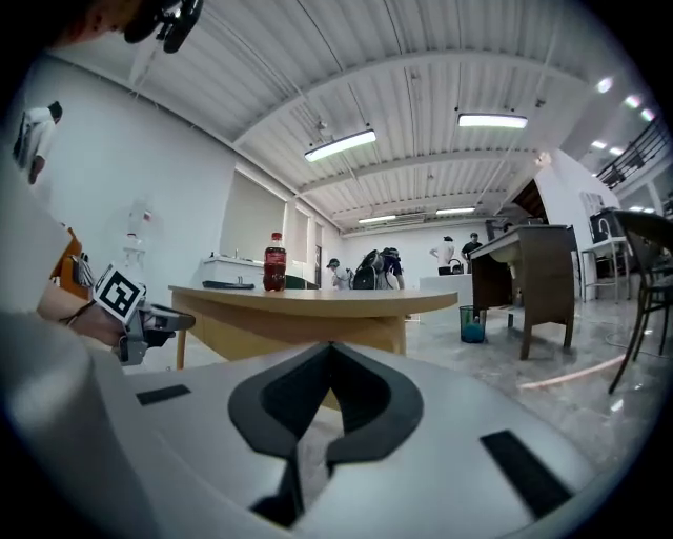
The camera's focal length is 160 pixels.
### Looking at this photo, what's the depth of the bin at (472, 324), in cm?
97.0cm

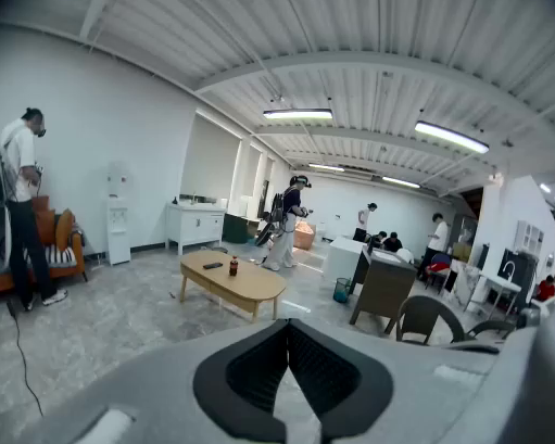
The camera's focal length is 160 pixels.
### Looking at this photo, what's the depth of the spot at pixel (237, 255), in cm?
299.1cm

